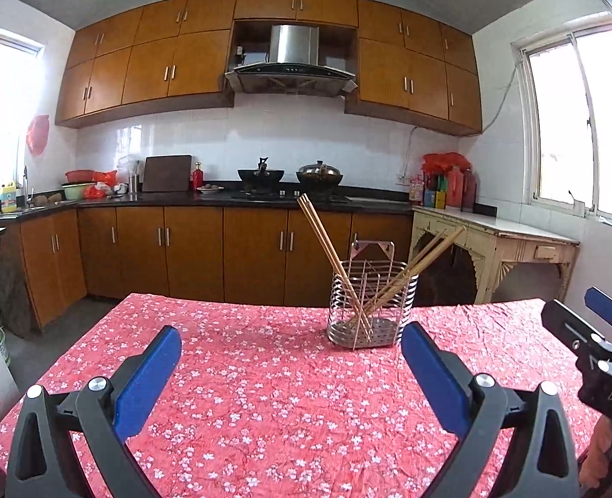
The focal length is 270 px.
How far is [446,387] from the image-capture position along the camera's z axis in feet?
0.238

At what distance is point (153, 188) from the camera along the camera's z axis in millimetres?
1795

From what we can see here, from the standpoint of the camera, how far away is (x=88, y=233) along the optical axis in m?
1.372

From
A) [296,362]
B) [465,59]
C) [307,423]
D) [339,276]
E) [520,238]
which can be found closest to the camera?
[307,423]

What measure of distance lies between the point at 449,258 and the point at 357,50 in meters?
1.593

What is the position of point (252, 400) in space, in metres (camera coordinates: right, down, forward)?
(-0.064, 0.188, 0.286)

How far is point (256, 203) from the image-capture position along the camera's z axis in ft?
4.777

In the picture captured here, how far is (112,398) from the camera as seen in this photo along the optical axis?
0.057m

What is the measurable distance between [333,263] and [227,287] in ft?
4.250

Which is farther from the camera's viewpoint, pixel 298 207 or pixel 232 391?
pixel 298 207

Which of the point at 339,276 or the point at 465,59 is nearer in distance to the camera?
the point at 339,276

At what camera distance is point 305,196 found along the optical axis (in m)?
0.405

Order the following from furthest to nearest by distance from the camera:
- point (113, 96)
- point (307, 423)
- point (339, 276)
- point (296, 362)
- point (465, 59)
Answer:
1. point (465, 59)
2. point (113, 96)
3. point (339, 276)
4. point (296, 362)
5. point (307, 423)

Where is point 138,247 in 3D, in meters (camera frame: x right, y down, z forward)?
(-1.050, -0.013, 1.439)

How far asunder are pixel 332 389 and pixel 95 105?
7.561 ft

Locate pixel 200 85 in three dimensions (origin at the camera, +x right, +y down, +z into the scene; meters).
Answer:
(-0.678, -1.084, 1.411)

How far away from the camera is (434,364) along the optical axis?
8.3cm

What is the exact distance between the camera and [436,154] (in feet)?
6.386

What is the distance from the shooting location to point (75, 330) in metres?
1.073

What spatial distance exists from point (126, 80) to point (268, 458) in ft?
7.259

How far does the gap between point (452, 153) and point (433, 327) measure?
2.007m

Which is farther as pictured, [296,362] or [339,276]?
[339,276]

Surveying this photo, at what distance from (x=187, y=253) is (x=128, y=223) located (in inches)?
17.84
